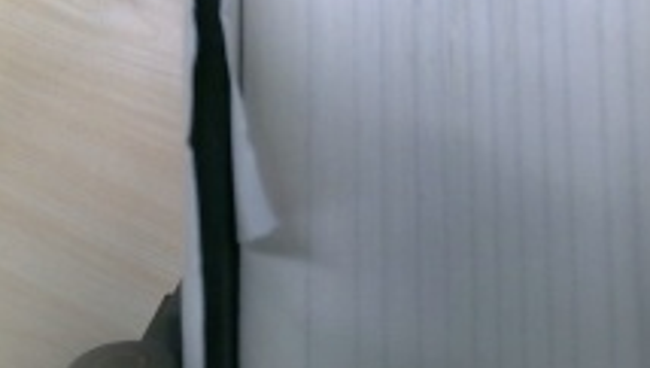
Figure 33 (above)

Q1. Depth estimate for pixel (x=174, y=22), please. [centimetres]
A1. Roughly 30.1 cm.

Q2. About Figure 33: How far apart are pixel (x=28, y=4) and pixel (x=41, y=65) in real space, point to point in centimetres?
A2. Roughly 2.8 cm.

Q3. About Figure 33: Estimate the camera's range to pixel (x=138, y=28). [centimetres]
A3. Roughly 30.3 cm.

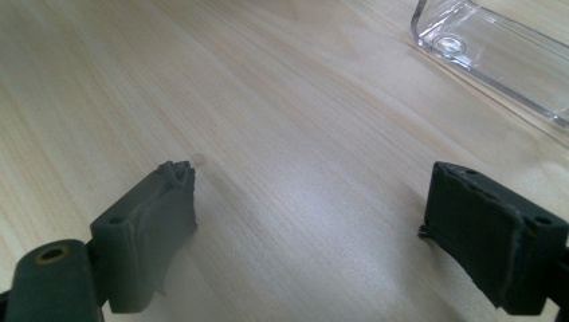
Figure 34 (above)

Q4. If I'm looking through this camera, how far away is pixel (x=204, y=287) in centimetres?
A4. Roughly 9.1 cm.

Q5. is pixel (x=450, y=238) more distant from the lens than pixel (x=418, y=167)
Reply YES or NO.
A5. NO.

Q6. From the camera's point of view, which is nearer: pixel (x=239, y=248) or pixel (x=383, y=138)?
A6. Pixel (x=239, y=248).

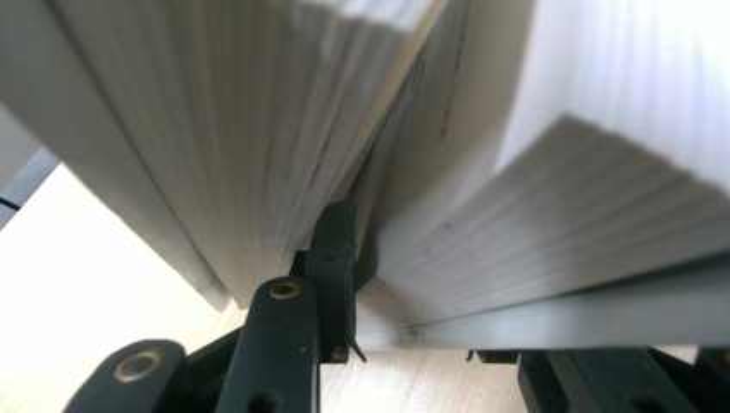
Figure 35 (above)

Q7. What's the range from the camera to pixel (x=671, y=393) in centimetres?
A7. Roughly 4.9 cm.

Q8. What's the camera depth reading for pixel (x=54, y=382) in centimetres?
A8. Roughly 25.2 cm.

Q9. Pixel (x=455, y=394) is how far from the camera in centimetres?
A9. Roughly 18.0 cm.

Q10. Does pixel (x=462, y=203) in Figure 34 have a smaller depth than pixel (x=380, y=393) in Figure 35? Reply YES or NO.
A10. YES.

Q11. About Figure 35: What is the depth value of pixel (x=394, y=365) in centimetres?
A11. Roughly 19.4 cm.

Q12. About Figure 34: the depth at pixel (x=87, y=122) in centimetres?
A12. Roughly 12.3 cm.

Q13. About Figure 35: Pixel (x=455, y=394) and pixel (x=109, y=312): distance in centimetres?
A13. Roughly 24.3 cm.

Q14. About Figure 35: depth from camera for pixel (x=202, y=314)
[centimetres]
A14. Roughly 24.2 cm.

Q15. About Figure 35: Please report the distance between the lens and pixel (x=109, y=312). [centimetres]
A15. Roughly 26.6 cm.

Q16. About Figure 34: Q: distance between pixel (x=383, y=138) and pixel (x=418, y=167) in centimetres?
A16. Roughly 1.7 cm.

